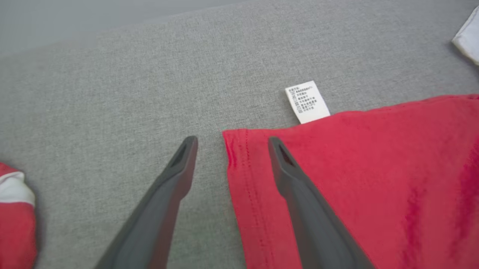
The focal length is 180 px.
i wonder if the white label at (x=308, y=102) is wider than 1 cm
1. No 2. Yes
2.
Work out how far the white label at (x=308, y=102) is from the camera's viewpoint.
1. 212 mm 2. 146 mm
2.
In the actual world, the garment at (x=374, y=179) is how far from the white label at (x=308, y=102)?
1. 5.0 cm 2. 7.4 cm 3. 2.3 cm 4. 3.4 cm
2.
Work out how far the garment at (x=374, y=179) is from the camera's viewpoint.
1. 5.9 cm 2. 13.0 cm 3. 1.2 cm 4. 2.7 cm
2.
